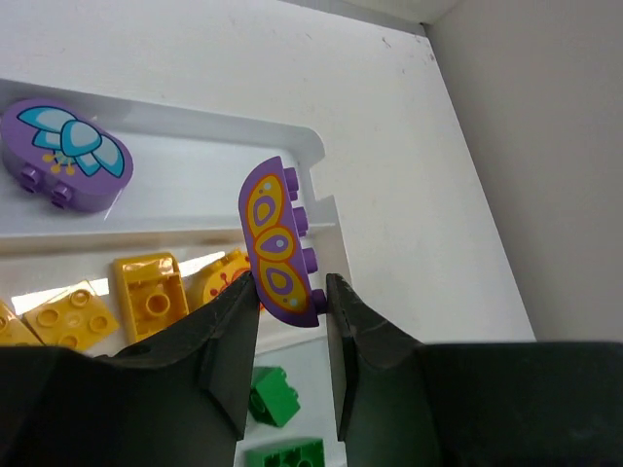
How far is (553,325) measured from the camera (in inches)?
20.94

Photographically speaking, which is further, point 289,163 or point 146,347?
point 289,163

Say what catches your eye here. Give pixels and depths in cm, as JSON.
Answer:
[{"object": "purple flower brick", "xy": [63, 167], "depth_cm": 19.4}]

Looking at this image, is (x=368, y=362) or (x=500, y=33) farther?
(x=500, y=33)

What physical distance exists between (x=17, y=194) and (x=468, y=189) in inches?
18.78

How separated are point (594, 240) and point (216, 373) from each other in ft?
1.779

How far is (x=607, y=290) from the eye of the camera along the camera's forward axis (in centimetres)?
47.5

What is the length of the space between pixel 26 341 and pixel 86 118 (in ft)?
0.419

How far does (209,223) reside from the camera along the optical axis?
0.271 meters

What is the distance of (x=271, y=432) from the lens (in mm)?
260

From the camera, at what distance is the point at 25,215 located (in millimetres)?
206

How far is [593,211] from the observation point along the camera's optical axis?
471 mm

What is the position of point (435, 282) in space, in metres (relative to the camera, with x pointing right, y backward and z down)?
(0.132, -0.412, 0.047)

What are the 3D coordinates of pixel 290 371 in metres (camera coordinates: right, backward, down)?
(-0.017, -0.280, 0.097)

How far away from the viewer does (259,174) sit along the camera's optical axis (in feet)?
0.465

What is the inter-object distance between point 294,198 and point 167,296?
0.118 meters

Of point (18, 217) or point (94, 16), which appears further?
point (94, 16)

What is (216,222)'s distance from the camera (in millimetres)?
274
